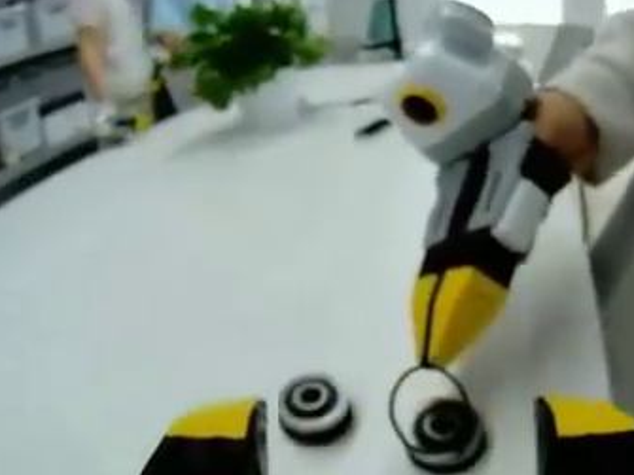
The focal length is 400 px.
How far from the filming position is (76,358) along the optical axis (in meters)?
0.295

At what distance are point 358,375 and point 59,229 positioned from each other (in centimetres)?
56.6

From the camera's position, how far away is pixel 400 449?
19.1cm

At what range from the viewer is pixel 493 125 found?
196 millimetres

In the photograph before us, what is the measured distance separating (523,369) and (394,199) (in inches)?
10.76

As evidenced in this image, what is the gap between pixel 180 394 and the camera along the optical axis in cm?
25.1

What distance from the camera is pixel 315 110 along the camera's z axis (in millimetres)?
971

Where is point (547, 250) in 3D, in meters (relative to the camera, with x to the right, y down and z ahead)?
(0.203, 0.014, 0.314)

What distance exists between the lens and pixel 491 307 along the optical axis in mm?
169

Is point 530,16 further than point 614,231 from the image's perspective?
Yes

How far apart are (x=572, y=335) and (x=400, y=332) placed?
121mm

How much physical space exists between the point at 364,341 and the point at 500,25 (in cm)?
494.3

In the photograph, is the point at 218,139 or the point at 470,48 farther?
the point at 218,139

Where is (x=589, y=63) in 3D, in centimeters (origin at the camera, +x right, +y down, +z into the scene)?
(18.3, -12.1, 21.0)

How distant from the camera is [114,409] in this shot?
0.797 ft

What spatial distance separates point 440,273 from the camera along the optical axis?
194 mm

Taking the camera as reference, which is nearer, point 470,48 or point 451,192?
point 470,48

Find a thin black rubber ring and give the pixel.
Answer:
[392,404]
